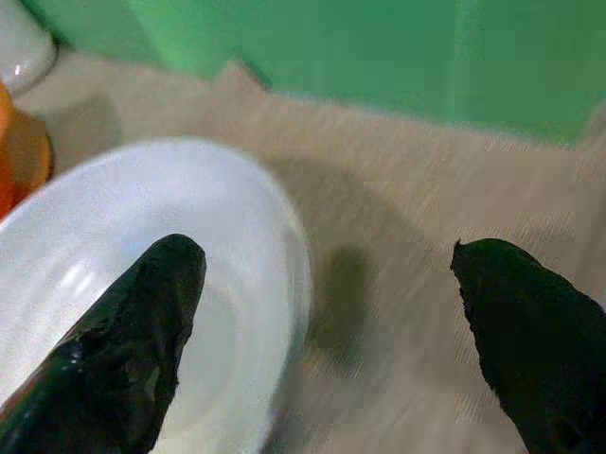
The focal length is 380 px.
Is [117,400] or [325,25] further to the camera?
[325,25]

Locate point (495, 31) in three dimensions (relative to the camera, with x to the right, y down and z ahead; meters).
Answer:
(0.078, -0.077, 0.154)

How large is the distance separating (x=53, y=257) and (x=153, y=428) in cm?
14.2

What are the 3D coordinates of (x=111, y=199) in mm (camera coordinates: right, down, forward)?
(-91, -11, 181)

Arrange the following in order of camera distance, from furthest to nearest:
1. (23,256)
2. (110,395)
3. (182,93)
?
(182,93) > (23,256) > (110,395)

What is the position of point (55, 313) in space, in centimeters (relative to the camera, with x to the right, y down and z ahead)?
(-11.5, 4.2, 17.7)

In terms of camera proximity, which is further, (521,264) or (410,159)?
(410,159)

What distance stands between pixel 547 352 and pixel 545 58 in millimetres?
133

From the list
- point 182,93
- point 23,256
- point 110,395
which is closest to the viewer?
point 110,395

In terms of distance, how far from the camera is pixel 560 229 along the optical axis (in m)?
0.160

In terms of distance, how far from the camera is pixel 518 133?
18.3 cm

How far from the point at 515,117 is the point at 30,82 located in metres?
0.425

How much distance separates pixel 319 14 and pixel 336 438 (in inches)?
7.59

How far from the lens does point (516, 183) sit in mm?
177

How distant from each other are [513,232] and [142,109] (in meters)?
0.269

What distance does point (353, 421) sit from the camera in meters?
0.141

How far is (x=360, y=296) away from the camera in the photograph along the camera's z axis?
164mm

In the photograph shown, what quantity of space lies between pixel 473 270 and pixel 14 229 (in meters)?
0.183

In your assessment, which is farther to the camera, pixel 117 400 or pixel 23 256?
pixel 23 256

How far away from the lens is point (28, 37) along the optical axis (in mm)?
358

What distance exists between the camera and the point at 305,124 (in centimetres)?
24.0

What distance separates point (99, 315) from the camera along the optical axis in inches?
2.55

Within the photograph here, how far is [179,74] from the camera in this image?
0.311 metres
